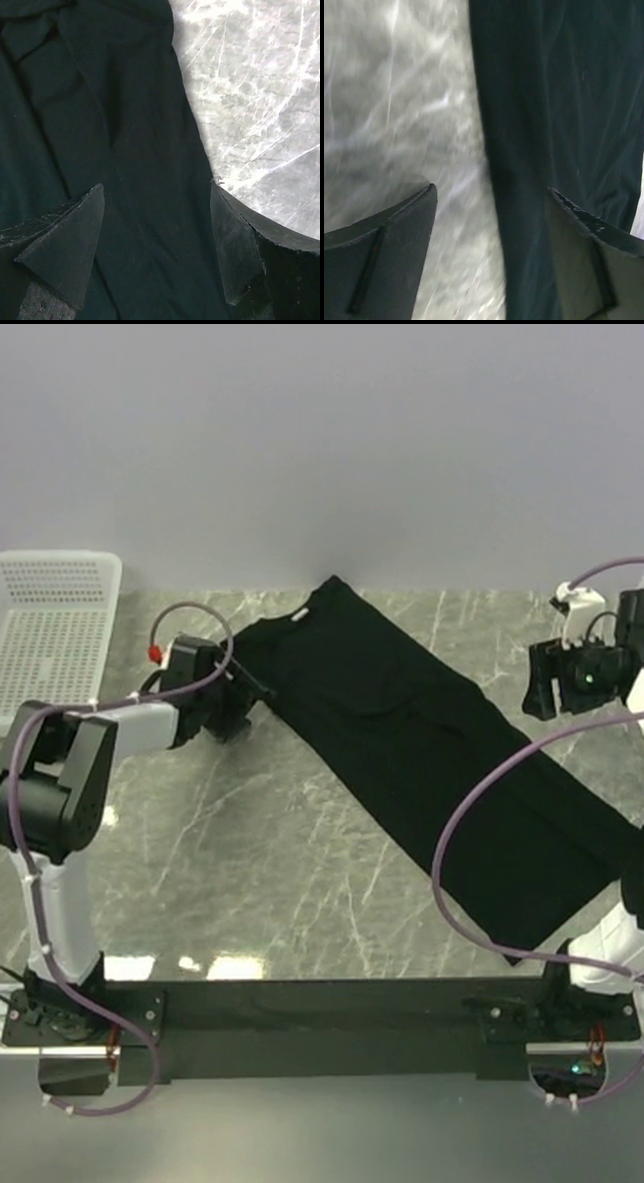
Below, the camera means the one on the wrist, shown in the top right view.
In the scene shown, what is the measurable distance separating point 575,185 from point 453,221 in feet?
0.433

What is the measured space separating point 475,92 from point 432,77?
0.029 m

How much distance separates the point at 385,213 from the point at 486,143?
0.083 metres

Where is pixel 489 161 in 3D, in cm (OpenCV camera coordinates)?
(0.4, 0.1, 17.6)

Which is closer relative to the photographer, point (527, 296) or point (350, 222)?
point (350, 222)

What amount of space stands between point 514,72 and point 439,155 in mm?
66

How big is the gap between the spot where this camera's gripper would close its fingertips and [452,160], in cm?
2.9

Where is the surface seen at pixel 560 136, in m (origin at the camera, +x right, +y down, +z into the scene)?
(0.063, -0.019, 0.210)

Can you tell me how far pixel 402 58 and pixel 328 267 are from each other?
3.59 inches

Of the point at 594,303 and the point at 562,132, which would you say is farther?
the point at 562,132

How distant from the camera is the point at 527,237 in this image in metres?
0.226

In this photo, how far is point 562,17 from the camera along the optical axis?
167 millimetres

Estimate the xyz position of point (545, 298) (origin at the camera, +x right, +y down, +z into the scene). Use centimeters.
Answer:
(7.2, 16.3, 29.8)

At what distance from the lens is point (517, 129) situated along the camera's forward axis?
0.173m

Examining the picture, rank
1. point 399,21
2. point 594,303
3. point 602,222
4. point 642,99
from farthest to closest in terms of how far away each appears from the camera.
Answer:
point 642,99 → point 399,21 → point 602,222 → point 594,303

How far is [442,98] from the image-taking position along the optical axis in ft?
0.454

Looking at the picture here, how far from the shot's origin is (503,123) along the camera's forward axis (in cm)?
16.3

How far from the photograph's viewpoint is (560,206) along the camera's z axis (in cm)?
11.0

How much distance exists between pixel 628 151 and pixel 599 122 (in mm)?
107

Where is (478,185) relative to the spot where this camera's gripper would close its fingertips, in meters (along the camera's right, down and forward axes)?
(-0.006, -0.002, 0.030)

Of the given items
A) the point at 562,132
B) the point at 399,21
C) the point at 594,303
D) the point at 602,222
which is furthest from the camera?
the point at 562,132

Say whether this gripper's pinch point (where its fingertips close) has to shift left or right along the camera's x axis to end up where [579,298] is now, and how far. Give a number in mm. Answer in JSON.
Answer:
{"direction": "right", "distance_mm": 27}

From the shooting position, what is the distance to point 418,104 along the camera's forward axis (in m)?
0.131

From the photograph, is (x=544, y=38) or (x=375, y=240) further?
(x=544, y=38)

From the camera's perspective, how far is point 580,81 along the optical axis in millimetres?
209

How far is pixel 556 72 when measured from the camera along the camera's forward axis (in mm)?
183

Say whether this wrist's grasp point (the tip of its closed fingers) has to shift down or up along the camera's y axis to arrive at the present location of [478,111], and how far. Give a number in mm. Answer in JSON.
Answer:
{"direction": "up", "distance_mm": 48}
